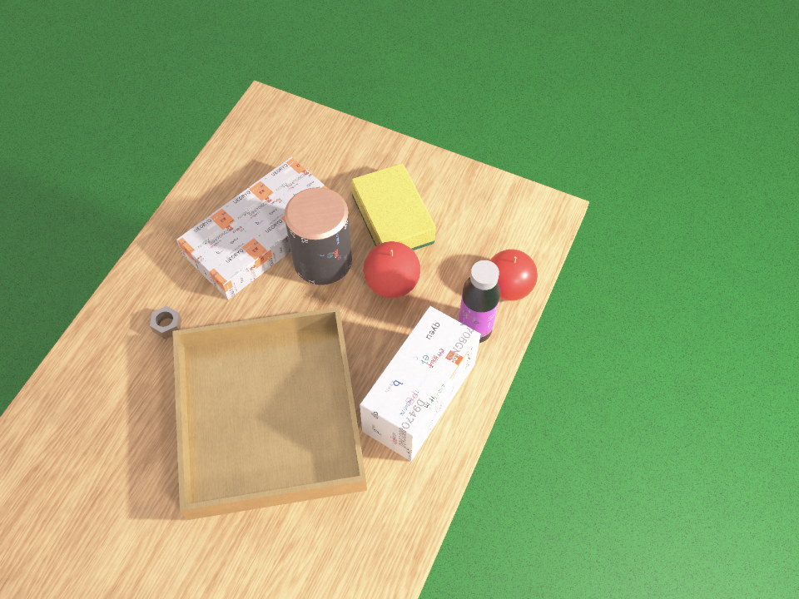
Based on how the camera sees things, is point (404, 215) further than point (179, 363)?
Yes

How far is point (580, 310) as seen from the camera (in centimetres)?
189.7

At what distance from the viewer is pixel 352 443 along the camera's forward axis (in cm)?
92.9

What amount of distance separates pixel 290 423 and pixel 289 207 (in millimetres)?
248

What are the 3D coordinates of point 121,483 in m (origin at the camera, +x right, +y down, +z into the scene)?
(-0.304, 0.202, 0.907)

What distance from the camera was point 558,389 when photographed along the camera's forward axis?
70.84 inches

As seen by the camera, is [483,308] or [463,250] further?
[463,250]

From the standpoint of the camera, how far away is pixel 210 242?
3.354 feet

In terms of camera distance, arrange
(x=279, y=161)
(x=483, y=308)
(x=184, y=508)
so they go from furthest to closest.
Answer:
(x=279, y=161), (x=483, y=308), (x=184, y=508)

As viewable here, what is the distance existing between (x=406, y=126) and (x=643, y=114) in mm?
631

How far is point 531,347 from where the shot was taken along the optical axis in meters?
1.850

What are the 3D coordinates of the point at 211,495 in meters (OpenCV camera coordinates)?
(-0.204, 0.213, 0.899)

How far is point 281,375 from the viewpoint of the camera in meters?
0.970

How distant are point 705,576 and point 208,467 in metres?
1.117

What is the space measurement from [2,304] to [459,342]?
1390mm

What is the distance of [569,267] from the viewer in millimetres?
1955

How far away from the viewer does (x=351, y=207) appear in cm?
109.5
